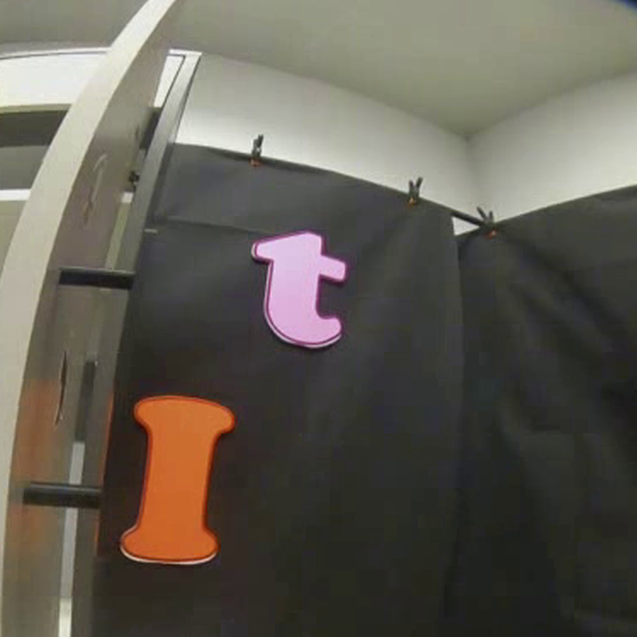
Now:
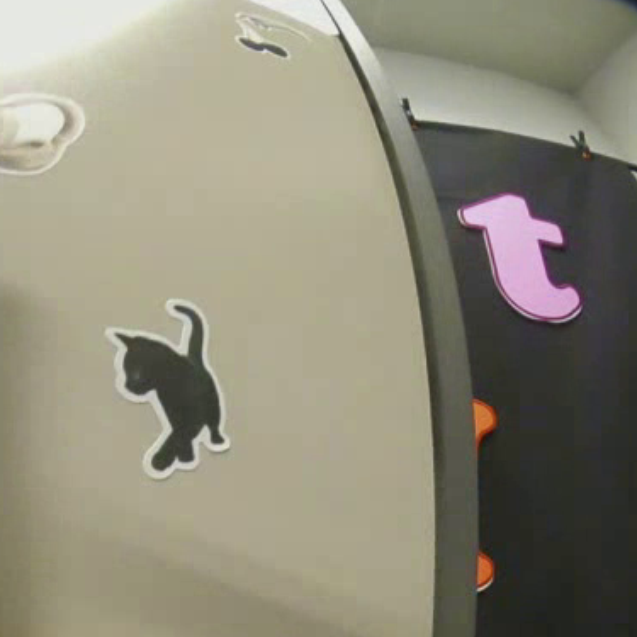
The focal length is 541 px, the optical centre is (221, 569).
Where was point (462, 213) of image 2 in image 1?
[256, 246]
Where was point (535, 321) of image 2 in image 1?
[291, 345]
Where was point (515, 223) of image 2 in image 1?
[303, 258]
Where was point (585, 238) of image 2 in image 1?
[368, 276]
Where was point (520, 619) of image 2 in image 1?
[229, 586]
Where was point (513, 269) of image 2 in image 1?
[285, 298]
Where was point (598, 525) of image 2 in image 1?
[314, 517]
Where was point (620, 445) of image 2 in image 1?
[347, 453]
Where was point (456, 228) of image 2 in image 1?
[246, 260]
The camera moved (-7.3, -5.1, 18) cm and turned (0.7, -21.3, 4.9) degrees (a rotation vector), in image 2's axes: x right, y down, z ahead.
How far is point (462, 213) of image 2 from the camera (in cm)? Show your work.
Same point in image 1: (256, 246)
Lens distortion: too large to triangulate
Depth ≈ 68.5 cm
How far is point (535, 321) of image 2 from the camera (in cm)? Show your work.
Same point in image 1: (291, 345)
Lens distortion: too large to triangulate
Depth ≈ 69.4 cm
